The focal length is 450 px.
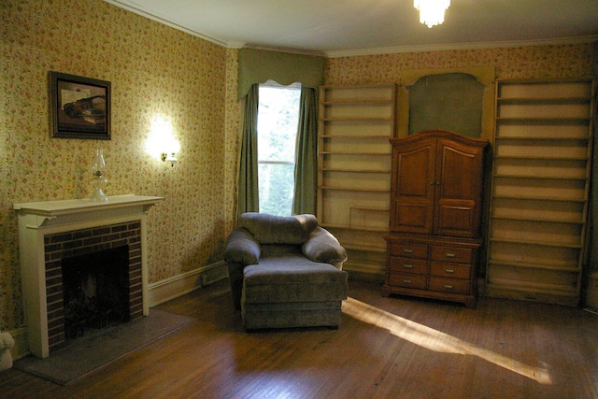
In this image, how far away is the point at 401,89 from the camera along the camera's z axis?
493 centimetres

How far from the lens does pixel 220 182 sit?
197 inches

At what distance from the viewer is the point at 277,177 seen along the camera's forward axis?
5.27 m

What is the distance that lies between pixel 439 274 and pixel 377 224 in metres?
1.01

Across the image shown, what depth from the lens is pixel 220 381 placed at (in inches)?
109

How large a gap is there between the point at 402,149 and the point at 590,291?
7.31 ft

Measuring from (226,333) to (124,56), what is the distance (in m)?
2.41

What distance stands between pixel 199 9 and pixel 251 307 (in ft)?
8.22

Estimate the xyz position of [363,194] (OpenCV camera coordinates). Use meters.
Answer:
(0.73, -0.05, 5.14)

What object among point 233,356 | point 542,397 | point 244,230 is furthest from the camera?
point 244,230

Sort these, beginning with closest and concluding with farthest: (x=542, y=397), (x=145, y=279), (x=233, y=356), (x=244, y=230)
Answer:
1. (x=542, y=397)
2. (x=233, y=356)
3. (x=145, y=279)
4. (x=244, y=230)

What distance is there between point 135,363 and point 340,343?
1448mm

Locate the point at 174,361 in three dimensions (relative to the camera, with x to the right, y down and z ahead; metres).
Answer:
(-0.84, 1.09, 3.04)

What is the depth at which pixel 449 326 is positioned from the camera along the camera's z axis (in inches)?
149

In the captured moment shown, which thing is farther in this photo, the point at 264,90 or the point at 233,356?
the point at 264,90

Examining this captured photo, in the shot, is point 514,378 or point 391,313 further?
point 391,313

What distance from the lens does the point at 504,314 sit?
4.11m

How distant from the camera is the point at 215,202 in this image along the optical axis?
4.96 meters

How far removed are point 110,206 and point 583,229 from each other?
4.22 metres

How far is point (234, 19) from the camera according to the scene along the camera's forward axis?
401cm

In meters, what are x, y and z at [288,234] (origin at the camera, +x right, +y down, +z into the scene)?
(-0.11, 0.34, 4.44)

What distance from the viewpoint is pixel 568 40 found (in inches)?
171

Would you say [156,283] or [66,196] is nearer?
[66,196]
